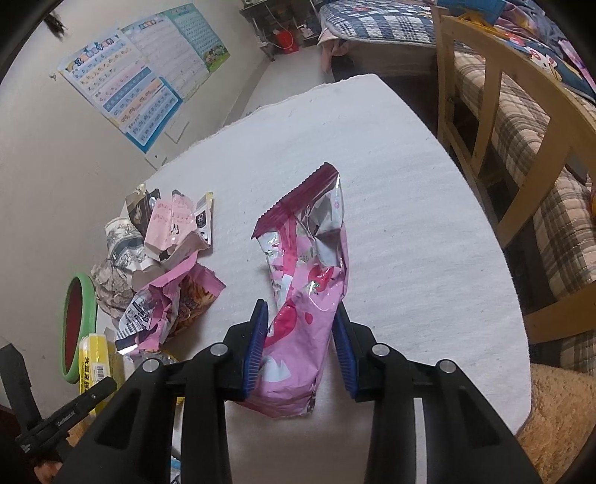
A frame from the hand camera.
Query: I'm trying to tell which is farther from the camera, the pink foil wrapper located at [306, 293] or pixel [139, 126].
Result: Looks like pixel [139, 126].
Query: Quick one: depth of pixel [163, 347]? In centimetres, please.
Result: Its depth is about 19.6 centimetres.
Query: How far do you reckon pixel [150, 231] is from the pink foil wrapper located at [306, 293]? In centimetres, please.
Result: Close to 18.4 centimetres.
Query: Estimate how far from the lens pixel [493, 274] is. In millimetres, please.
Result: Somewhere near 119 millimetres.
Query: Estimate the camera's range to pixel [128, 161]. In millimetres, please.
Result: 615 millimetres from the camera.
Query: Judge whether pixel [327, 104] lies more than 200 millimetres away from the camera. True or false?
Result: true
